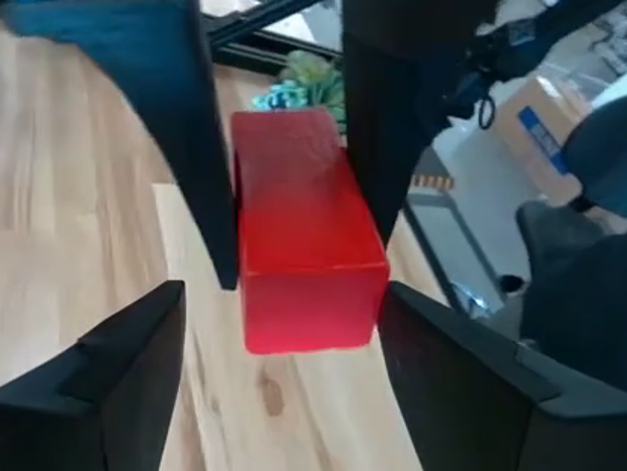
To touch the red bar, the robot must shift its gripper 4 mm right, 15 mm up and 5 mm back.
